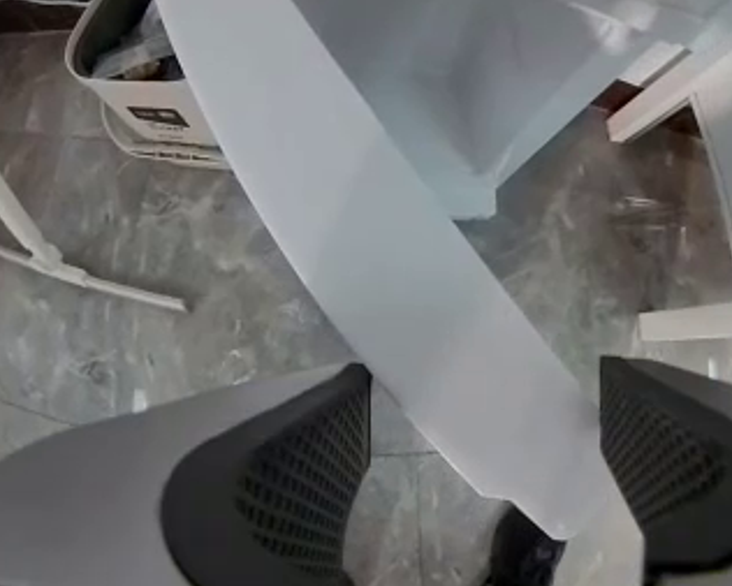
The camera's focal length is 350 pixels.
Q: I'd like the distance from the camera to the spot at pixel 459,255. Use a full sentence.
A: The distance from the camera to the spot at pixel 459,255 is 9.7 cm.
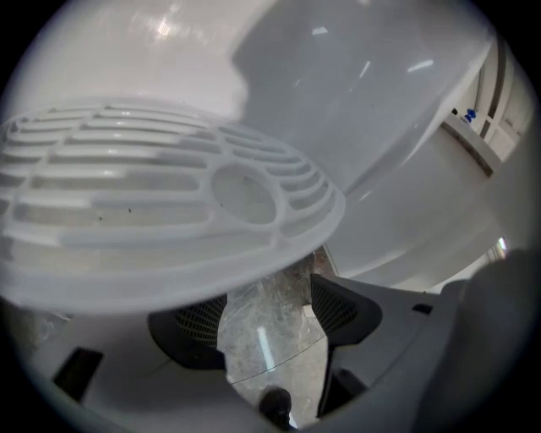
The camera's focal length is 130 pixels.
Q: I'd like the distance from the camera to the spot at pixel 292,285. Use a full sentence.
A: The distance from the camera to the spot at pixel 292,285 is 51.2 cm.
